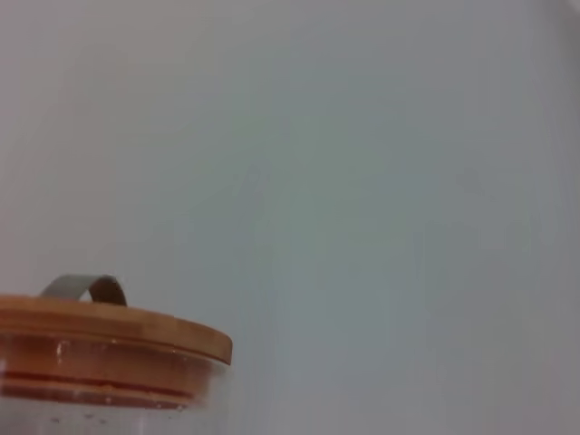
closer: the point at x=94, y=389 or the metal loop handle at x=85, y=288: the point at x=94, y=389
further back: the point at x=215, y=355 or the point at x=356, y=62: the point at x=356, y=62
straight-line distance the point at x=215, y=355 to the metal loop handle at x=85, y=288: 75mm
viewer distance to the point at x=151, y=257: 438mm
the point at x=507, y=294 to the point at x=151, y=257 dist: 296mm
sensor-to-point at x=507, y=294 distance: 470mm
the point at x=356, y=62 to the point at x=331, y=257 straight line: 174mm
